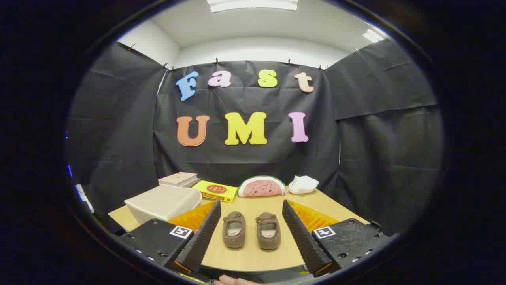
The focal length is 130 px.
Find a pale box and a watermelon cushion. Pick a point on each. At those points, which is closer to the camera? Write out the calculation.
Pale box: at (164, 205), depth ≈ 27.5 cm
Watermelon cushion: at (262, 187), depth ≈ 73.3 cm
Depths: 27.5 < 73.3
Closer to the camera: pale box
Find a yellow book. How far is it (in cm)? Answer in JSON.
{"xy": [215, 191], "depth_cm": 69.1}
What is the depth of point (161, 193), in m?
0.36
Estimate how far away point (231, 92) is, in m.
1.08
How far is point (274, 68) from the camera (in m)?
1.11
